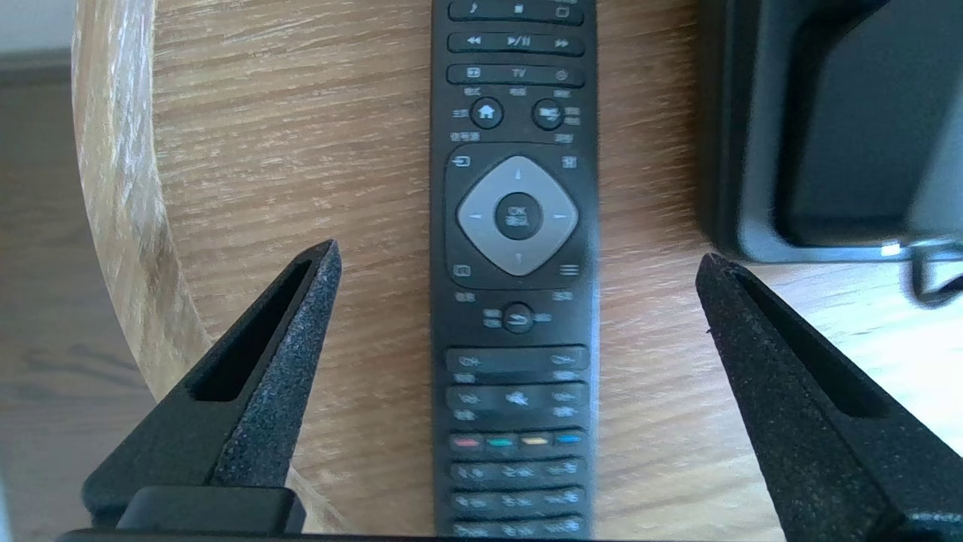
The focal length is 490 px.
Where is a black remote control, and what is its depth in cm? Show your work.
Position in the image: (513, 46)
Edge pixels: (431, 270), (596, 268)
Span in the image = sqrt((596 - 431)^2 + (270 - 268)^2) = 165 px
True span: about 5.0 cm
Depth = focal length * true span / span in the image = 490 * 5.0 / 165 = 14.8 cm
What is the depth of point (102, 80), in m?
0.156
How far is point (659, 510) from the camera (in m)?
0.189
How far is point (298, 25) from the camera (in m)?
0.169
